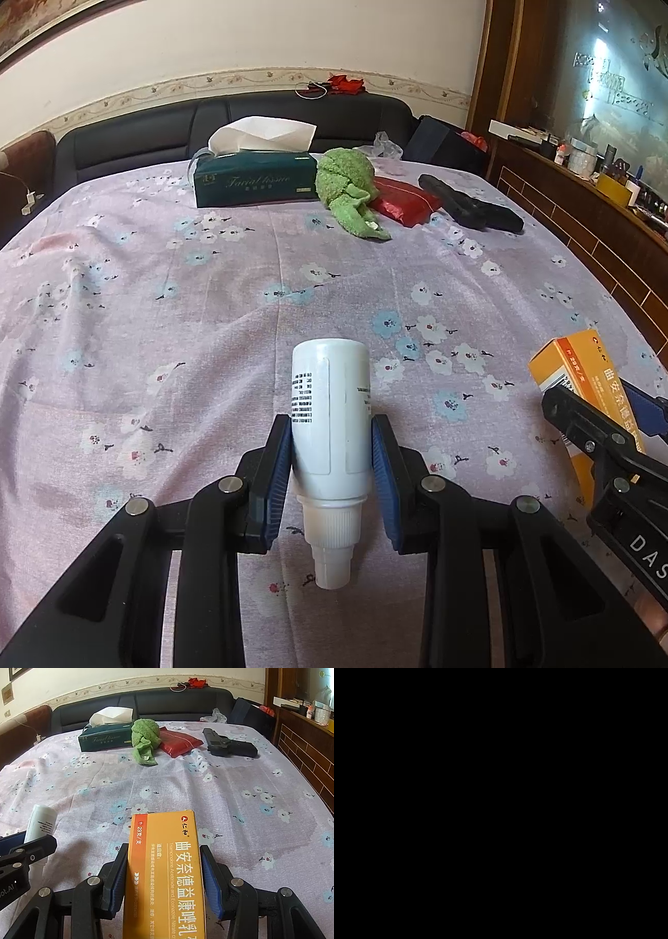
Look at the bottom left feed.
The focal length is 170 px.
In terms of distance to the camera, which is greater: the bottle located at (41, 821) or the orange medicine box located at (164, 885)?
The bottle.

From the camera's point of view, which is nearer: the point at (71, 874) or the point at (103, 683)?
The point at (71, 874).

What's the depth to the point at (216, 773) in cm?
About 28.4 cm.

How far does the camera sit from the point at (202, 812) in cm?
About 21.4 cm.

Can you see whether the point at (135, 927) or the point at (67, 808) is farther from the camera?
The point at (67, 808).

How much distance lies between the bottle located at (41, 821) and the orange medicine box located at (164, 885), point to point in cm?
About 13.3 cm.

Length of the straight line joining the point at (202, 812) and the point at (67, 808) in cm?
About 19.4 cm.

